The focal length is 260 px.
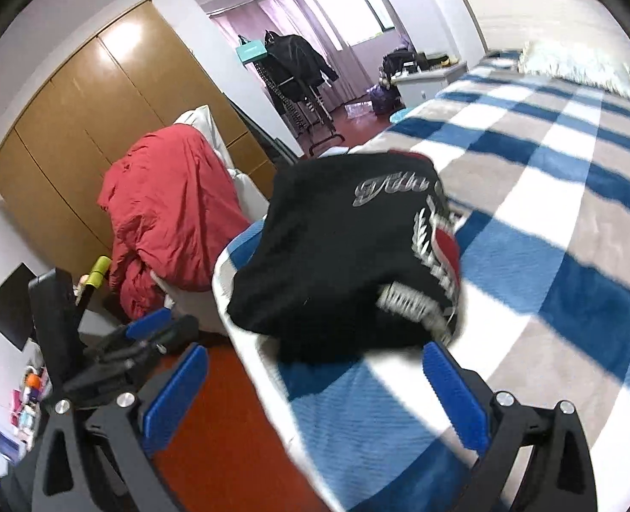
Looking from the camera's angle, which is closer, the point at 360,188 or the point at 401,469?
the point at 401,469

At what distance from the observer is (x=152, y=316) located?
9.53 inches

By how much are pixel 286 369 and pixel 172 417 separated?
26.3 centimetres

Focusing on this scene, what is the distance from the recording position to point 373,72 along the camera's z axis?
10.235ft

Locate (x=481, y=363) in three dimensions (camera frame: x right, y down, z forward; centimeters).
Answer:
(17.2, 10.8, 21.5)

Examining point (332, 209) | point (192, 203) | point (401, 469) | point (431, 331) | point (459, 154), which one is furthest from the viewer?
point (192, 203)

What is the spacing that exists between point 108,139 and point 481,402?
1947 mm

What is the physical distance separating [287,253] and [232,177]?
0.829 meters

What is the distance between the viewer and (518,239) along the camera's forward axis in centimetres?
29.6

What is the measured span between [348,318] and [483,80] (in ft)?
3.945

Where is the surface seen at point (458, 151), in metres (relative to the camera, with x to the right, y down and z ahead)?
(0.325, -0.243, 0.506)

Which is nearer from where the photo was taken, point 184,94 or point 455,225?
point 455,225

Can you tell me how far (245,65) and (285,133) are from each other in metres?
0.761

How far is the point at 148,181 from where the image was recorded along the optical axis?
789 millimetres

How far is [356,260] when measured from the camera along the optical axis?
0.821ft

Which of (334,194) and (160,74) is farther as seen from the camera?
(160,74)

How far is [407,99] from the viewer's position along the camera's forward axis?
1.587 m

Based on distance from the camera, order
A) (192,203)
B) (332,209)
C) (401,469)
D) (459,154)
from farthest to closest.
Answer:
(192,203) > (459,154) > (332,209) > (401,469)

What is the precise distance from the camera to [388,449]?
0.649ft

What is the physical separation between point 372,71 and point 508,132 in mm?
3597

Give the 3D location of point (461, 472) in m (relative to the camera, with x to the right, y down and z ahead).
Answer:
(0.134, 0.193, 0.148)

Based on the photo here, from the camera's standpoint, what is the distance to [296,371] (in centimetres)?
30.4

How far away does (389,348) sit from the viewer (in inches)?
11.16
